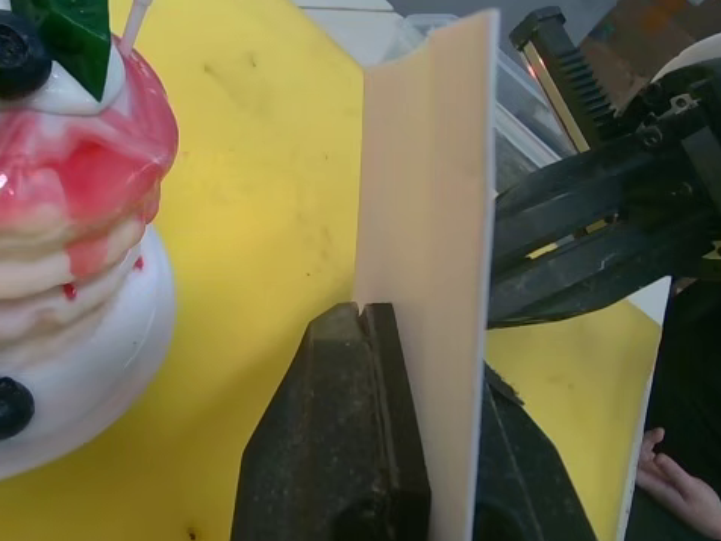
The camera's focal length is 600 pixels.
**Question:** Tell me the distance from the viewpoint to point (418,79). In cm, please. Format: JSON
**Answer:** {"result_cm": 7.5}

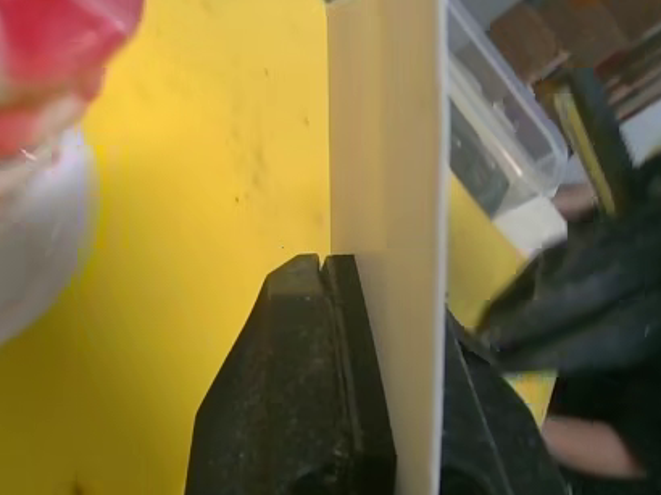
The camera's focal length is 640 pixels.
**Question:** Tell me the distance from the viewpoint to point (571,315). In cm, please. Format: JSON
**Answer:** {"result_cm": 14.1}

